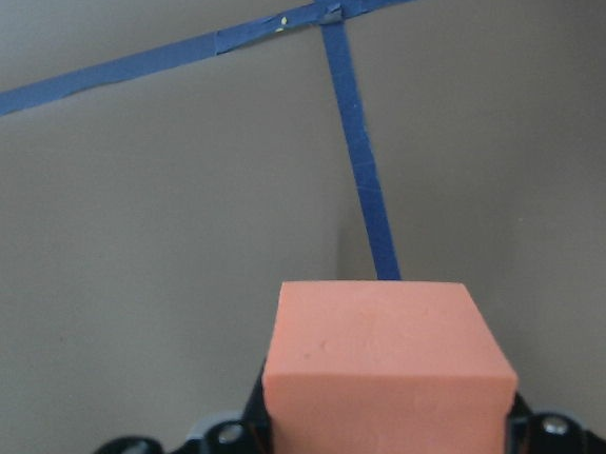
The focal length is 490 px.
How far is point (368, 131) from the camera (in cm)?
20.4
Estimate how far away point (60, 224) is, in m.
0.223
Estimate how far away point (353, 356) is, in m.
0.120
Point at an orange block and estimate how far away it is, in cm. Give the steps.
Location: (380, 367)
Opposite edges: (266, 367), (510, 367)
Apparent size = 510 - 266 = 244 px
Physical size: about 5.8 cm
Depth = focal length * physical size / apparent size = 490 * 5.8 / 244 = 11.6 cm
